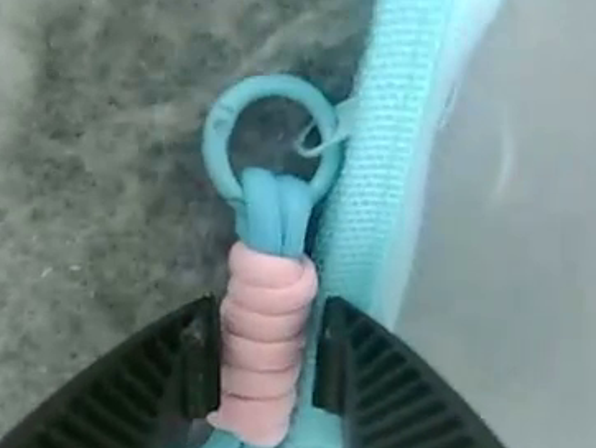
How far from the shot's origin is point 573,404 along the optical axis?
0.444ft

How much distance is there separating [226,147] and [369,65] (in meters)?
0.026

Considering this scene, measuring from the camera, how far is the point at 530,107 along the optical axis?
0.120m

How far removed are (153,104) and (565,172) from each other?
6.8cm

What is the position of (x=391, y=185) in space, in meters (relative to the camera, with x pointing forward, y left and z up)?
(0.121, -0.015, 0.006)

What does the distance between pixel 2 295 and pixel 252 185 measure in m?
0.049

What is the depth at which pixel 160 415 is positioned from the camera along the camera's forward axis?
100 mm

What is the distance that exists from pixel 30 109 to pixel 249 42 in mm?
37

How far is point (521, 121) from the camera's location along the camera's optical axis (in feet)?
0.395

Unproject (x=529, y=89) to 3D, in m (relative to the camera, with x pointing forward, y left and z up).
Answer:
(0.119, -0.037, 0.021)

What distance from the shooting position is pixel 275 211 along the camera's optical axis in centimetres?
11.5

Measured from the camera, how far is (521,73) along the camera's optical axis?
0.118 meters

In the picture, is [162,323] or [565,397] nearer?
[162,323]

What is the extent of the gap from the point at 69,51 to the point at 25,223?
3.0 cm

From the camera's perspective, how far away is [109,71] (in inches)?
4.63

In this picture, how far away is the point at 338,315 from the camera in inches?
4.66

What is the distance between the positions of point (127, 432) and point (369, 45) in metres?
0.066

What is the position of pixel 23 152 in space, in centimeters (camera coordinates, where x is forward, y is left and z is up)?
(12.1, 4.5, 1.2)

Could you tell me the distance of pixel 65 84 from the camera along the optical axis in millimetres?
118

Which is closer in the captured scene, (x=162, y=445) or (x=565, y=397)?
(x=162, y=445)

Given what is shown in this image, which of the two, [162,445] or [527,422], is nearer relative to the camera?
[162,445]
